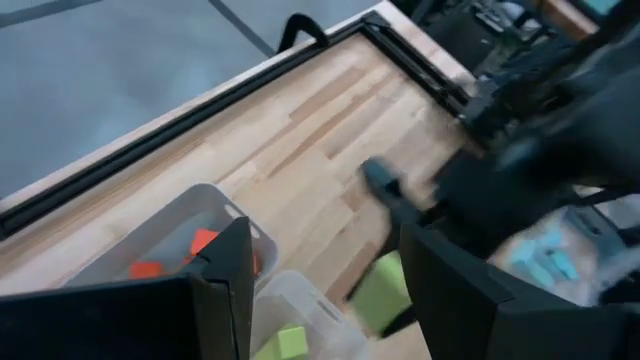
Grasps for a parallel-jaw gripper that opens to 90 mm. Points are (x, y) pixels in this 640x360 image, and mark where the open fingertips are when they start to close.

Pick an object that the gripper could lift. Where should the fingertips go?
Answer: [[313, 309], [327, 292]]

